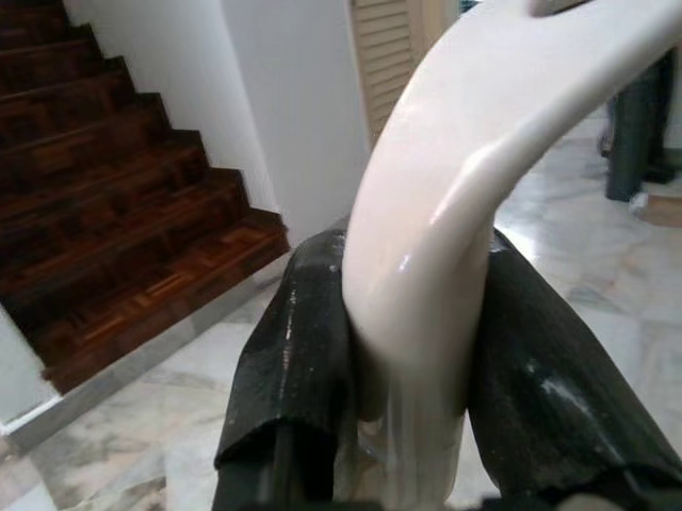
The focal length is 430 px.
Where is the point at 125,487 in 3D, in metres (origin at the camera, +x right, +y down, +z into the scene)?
(-0.496, 0.551, 0.990)

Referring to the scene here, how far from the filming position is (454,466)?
86 mm

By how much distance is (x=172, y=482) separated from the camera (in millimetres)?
976

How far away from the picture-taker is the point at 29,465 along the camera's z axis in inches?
43.02

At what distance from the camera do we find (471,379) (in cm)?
6.6

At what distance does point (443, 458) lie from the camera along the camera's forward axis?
0.078 metres

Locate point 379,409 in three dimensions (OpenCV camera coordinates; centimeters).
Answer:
(0.6, 2.6, 6.8)

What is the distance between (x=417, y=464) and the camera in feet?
0.249

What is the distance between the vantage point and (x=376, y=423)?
7.0 centimetres

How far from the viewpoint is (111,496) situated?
0.977 metres

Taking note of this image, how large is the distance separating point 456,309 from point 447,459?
0.039 m

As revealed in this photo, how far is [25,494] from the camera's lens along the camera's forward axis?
1.024m

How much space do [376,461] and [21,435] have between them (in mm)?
1393

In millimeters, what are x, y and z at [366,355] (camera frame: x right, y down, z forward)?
(4, 16, 63)
